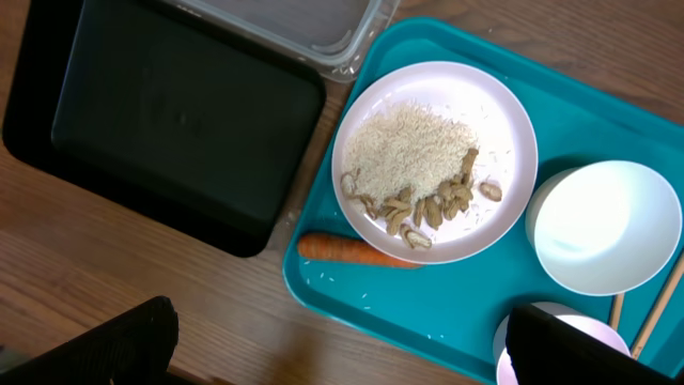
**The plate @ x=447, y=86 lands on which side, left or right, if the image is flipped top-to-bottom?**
right

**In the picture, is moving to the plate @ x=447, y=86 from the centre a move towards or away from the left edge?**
away from

